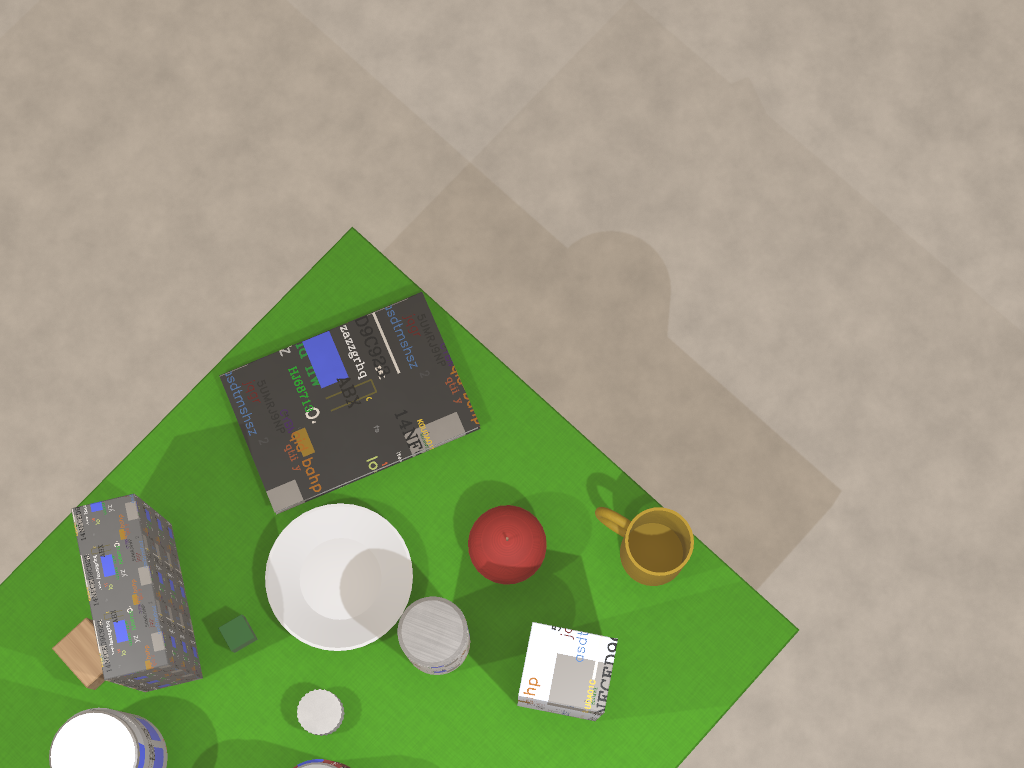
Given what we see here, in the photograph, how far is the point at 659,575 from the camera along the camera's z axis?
1821mm

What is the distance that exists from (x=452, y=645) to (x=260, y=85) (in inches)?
45.64

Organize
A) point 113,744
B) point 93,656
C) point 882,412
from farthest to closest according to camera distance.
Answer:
1. point 882,412
2. point 93,656
3. point 113,744

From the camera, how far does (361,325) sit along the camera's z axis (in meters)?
1.950

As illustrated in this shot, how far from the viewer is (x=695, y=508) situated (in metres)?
2.545

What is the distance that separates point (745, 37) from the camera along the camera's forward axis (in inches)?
105.91

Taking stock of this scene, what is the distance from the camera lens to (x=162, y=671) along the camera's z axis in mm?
1739

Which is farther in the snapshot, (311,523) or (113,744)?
(311,523)

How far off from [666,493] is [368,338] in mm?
725

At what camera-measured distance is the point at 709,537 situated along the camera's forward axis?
253.6 cm

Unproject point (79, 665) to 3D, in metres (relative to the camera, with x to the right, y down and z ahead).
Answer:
(-0.423, 0.275, 1.851)

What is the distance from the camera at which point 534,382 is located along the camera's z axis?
8.471ft

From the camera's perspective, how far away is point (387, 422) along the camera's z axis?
6.327 ft

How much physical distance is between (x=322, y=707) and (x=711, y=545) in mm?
824

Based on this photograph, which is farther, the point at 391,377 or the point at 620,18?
the point at 620,18

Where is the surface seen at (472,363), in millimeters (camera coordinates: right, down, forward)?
(-41, -21, 1957)

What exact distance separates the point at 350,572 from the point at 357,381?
19.5 centimetres
